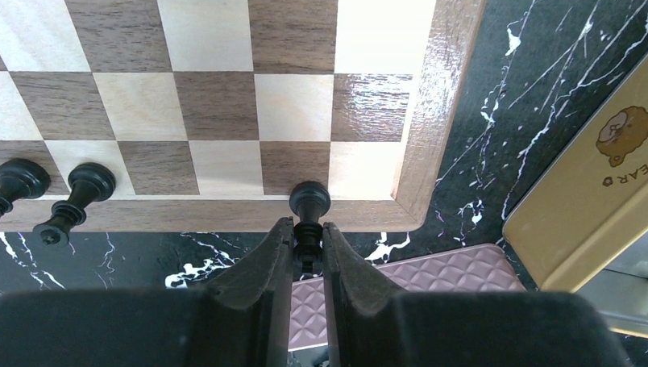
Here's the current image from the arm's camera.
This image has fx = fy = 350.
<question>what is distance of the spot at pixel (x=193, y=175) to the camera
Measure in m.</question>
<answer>about 0.158 metres</answer>
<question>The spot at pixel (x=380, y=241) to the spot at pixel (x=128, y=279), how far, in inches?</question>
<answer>about 6.9 inches</answer>
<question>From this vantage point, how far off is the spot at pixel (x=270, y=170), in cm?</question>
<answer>about 15.9 centimetres</answer>
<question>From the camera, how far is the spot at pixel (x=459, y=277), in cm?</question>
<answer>about 21.7 centimetres</answer>
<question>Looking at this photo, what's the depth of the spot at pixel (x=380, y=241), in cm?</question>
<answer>about 22.6 centimetres</answer>
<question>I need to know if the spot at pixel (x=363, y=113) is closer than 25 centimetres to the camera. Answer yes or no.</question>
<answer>yes</answer>
